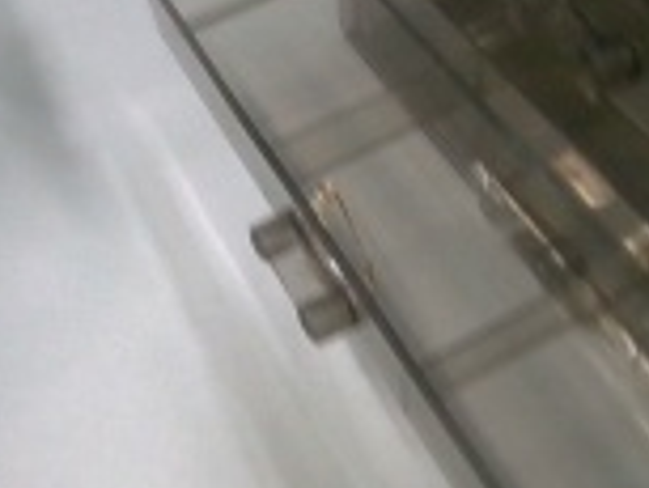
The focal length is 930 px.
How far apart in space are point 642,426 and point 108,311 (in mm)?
148

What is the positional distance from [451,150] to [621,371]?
8.6 centimetres

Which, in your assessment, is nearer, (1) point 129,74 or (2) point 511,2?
(2) point 511,2

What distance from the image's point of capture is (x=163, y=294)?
266 mm

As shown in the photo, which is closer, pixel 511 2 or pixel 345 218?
pixel 511 2

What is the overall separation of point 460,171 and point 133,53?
0.420 ft

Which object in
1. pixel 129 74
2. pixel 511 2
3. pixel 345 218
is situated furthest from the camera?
pixel 129 74

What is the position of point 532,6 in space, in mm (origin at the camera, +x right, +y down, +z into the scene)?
(48, -55, 213)

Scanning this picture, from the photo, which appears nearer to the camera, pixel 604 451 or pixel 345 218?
pixel 604 451

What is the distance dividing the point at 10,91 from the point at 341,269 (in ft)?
0.60

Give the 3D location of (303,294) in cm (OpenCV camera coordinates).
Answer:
(-0.5, 1.1, 20.7)

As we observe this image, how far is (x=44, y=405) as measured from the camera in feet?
0.81

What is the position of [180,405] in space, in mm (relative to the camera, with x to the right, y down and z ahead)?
(-38, 43, 244)

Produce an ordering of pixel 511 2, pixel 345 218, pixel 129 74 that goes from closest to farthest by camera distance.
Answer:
1. pixel 511 2
2. pixel 345 218
3. pixel 129 74

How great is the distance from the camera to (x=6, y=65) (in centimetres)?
33.1

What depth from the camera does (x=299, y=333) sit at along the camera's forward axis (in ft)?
0.84

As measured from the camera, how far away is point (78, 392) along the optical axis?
0.25 metres

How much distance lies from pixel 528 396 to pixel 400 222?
66 mm

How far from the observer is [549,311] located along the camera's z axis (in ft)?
0.83

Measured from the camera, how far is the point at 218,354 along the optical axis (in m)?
0.25

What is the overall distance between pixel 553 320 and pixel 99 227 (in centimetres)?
13.7

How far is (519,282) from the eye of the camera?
25.9 cm

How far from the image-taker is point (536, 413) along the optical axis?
0.774 ft
